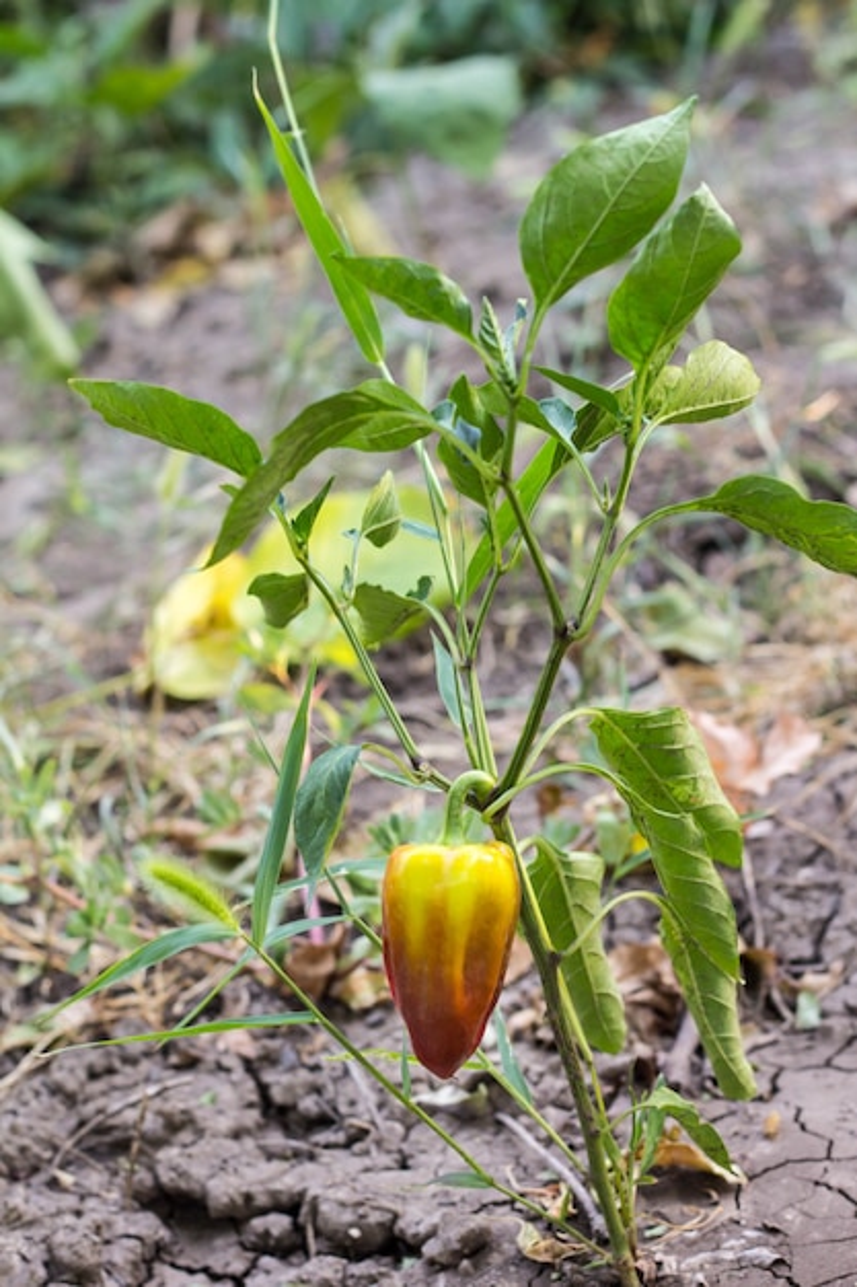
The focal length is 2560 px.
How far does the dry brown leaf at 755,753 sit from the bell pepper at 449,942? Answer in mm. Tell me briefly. It comes to 484 mm.
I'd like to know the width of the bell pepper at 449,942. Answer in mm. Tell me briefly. I'd say 48 mm.
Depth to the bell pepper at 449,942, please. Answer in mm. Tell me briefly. Somewhere near 965 mm.
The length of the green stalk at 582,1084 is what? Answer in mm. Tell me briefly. It measures roughly 197 mm.
